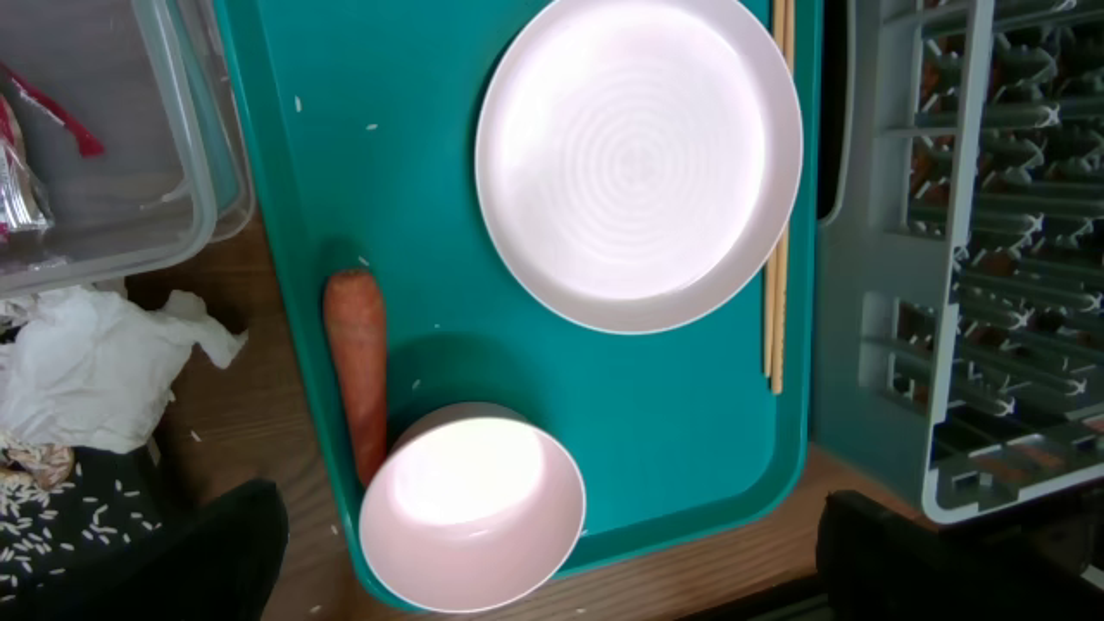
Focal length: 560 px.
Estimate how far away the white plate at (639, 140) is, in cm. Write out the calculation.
True span ≈ 18.5 cm
Edge pixels: (476, 166), (799, 166)
Apparent span = 799 − 476 = 323 px
Depth = focal length × true span / apparent span = 560 × 18.5 / 323 = 32.1 cm
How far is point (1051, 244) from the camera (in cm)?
39.2
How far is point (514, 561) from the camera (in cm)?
32.4
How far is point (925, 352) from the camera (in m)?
0.29
